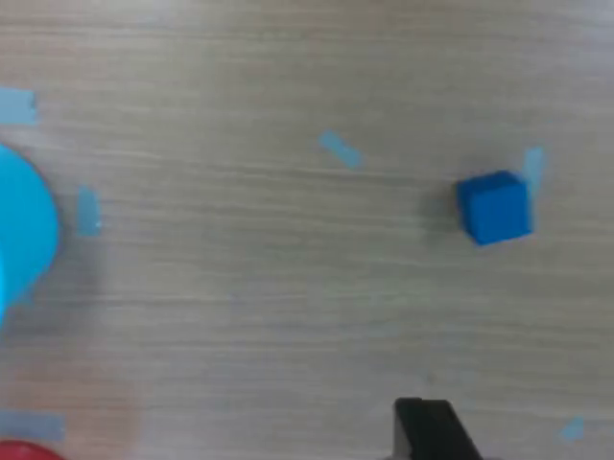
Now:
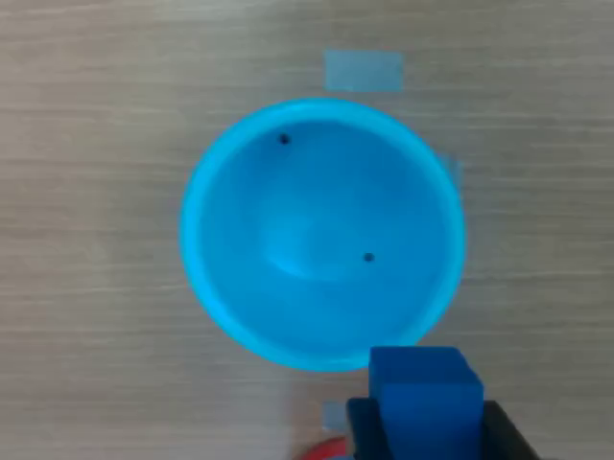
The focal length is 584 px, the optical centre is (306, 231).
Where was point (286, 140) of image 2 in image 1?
out of view
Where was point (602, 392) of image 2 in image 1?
[244, 403]
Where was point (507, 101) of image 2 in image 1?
[131, 142]
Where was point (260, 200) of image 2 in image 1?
out of view
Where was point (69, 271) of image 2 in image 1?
out of view
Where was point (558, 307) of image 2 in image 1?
[198, 327]
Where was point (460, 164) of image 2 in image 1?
[96, 196]
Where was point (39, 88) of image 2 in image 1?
out of view
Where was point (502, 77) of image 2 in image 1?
[123, 120]
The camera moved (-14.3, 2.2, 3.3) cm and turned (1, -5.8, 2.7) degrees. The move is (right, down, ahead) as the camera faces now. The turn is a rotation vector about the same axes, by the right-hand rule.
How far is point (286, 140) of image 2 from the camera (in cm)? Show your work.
Match in image 1: out of view, so can't triangulate
Estimated depth: about 26.1 cm
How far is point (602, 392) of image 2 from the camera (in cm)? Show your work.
Match in image 1: (244, 403)
Lens distortion: small
Corrected for the turn = (244, 403) rotated by (-1, 5.8, -2.7) degrees = (312, 415)
Shift in x = 312 - 602 = -290 px
Pixels from centre = 312 - 306 = 6 px
Depth = (focal length * move right - pixels from centre * move ahead) / shift = (584 * (-14.3) - 6 * 3.3) / (-290) = (-8351.2 - 19.8) / (-290) = -8371 / (-290) = 28.9 cm
